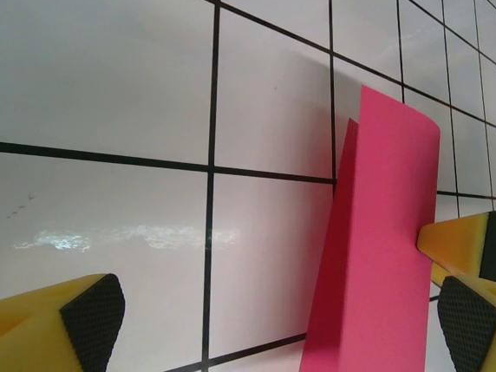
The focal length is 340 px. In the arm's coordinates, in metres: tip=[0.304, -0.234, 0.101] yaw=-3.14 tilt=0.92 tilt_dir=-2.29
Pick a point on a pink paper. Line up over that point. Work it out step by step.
Pink paper: at (373, 303)
Going straight down, the gripper lands at: (153, 263)
Gap right in the picture ≈ 0.098 m
Gap up in the picture ≈ -0.022 m
Picture right, in the arm's axes = (cos(yaw), sin(yaw)) = (cos(-3.14), sin(-3.14)) = (-1.000, -0.002)
Picture up, in the arm's axes = (-sin(yaw), cos(yaw)) = (0.002, -1.000)
Move = gap right × picture right + gap up × picture up = 0.098 × (-1.000, -0.002) + (-0.022) × (0.002, -1.000) = (-0.098, 0.022) m
Goal = tip + move = (0.304, -0.234) + (-0.098, 0.022) = (0.206, -0.212) m
Distance to move = √((-0.098)² + 0.022²) = 0.100 m
Lined up already (within 0.02 m)? 0.100 ≥ 0.02, so no
